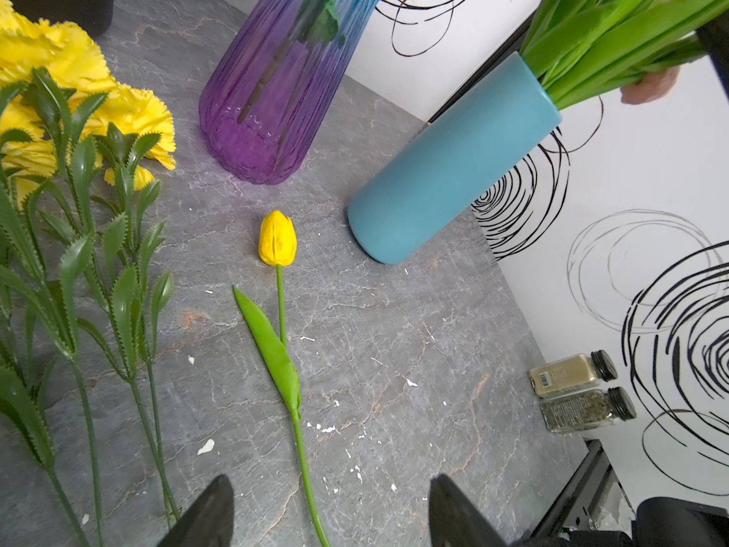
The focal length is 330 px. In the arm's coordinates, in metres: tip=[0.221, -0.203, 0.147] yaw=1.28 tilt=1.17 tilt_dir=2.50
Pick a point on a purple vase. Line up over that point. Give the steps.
Purple vase: at (275, 78)
Spot straight below the gripper: (179, 506)
Offset right in the picture ≈ -0.021 m (as if seen from straight overhead; perspective puts the point's pixel right of the landing spot)
Offset up in the picture ≈ 0.271 m
Picture right, in the arm's axes = (cos(yaw), sin(yaw)) = (cos(1.28), sin(1.28)) = (0.287, 0.958)
Picture up, in the arm's axes = (-sin(yaw), cos(yaw)) = (-0.958, 0.287)
Move = offset right * picture right + offset up * picture up = -0.021 * (0.287, 0.958) + 0.271 * (-0.958, 0.287) = (-0.266, 0.058) m
Target = tip + move = (0.221, -0.203) + (-0.266, 0.058) = (-0.045, -0.145) m
Length of the move = sqrt((-0.266)^2 + 0.058^2) = 0.272 m
Lined up already (within 0.02 m)? 0.272 >= 0.02, so no
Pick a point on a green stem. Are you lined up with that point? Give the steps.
Green stem: at (295, 418)
Spot straight below the gripper: (179, 506)
Offset right in the picture ≈ 0.067 m
Offset up in the picture ≈ 0.055 m
Picture right, in the arm's axes = (cos(yaw), sin(yaw)) = (cos(1.28), sin(1.28)) = (0.287, 0.958)
Picture up, in the arm's axes = (-sin(yaw), cos(yaw)) = (-0.958, 0.287)
Move = offset right * picture right + offset up * picture up = 0.067 * (0.287, 0.958) + 0.055 * (-0.958, 0.287) = (-0.033, 0.080) m
Target = tip + move = (0.221, -0.203) + (-0.033, 0.080) = (0.188, -0.123) m
Length of the move = sqrt((-0.033)^2 + 0.080^2) = 0.087 m
Lined up (within 0.02 m)? 0.087 >= 0.02, so no
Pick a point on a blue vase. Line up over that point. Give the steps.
Blue vase: at (469, 148)
Spot straight below the gripper: (179, 506)
Offset right in the picture ≈ 0.146 m
Offset up in the picture ≈ 0.263 m
Picture right, in the arm's axes = (cos(yaw), sin(yaw)) = (cos(1.28), sin(1.28)) = (0.287, 0.958)
Picture up, in the arm's axes = (-sin(yaw), cos(yaw)) = (-0.958, 0.287)
Move = offset right * picture right + offset up * picture up = 0.146 * (0.287, 0.958) + 0.263 * (-0.958, 0.287) = (-0.210, 0.215) m
Target = tip + move = (0.221, -0.203) + (-0.210, 0.215) = (0.011, 0.012) m
Length of the move = sqrt((-0.210)^2 + 0.215^2) = 0.301 m
Lined up already (within 0.02 m)? 0.301 >= 0.02, so no
